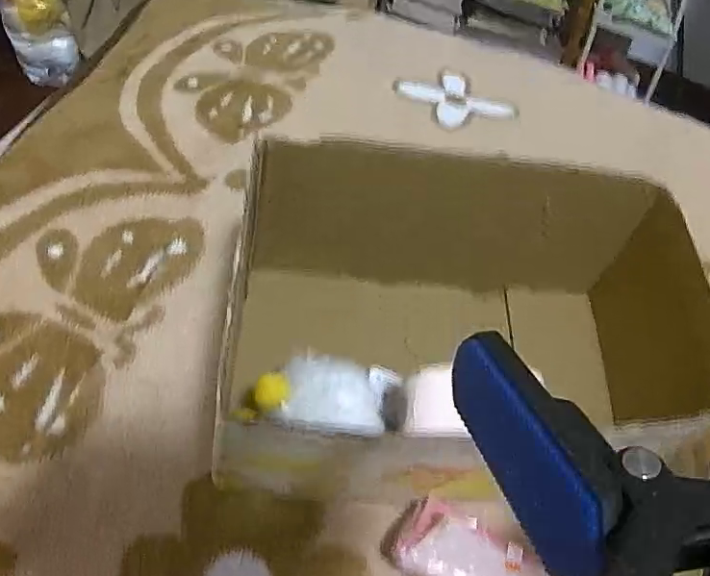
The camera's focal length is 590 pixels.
The real-world distance between the pale pink soft block seen at (429, 400) and the surface at (130, 471) is approximately 151 millimeters.
The estimated depth of the surface at (0, 65) from the camera is 1112 millimeters.
The pink-and-white wrapped pack seen at (477, 563) has a depth from the camera of 266 millimeters.
From the lens, the open cardboard box seen at (443, 203) is about 323 millimeters away.
Looking at the surface at (526, 451) and the surface at (669, 108), the one further back is the surface at (669, 108).
The distance between the lens and the pale pink soft block seen at (429, 400) is 284 millimeters.
The range from the camera to the surface at (130, 471) is 278 millimeters.
